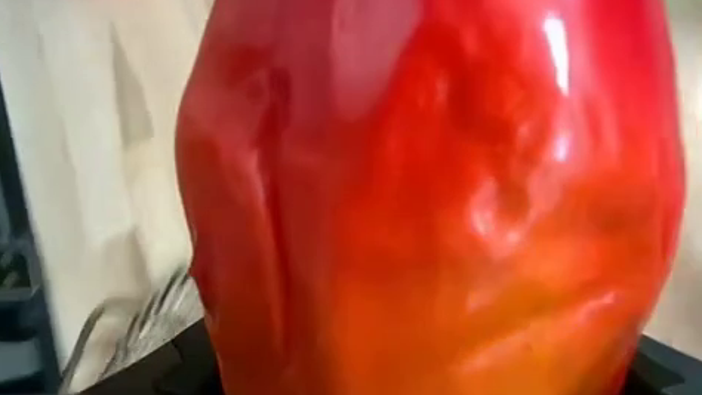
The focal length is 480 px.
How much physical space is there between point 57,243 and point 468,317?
1.444 feet

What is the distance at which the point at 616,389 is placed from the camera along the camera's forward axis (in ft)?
0.20

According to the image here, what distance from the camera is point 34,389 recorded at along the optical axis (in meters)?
0.38

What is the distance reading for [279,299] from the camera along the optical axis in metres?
0.06

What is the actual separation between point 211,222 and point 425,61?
0.114 feet

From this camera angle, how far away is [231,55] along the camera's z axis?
2.58 inches

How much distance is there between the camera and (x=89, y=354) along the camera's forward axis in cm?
37.6

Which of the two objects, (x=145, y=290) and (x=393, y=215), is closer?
(x=393, y=215)

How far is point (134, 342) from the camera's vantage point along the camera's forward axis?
37.3 cm

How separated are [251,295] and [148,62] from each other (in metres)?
0.41

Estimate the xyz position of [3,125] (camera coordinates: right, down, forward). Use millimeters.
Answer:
(-318, -66, 436)

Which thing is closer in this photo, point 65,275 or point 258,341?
point 258,341

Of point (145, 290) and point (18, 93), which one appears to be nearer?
point (145, 290)

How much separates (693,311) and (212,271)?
34.5cm

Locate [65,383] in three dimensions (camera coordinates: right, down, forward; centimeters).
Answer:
(-23.0, 15.1, 37.8)

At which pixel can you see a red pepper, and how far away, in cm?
[430, 215], 5.5 cm

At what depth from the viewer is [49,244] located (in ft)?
1.33

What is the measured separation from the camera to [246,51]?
64 mm
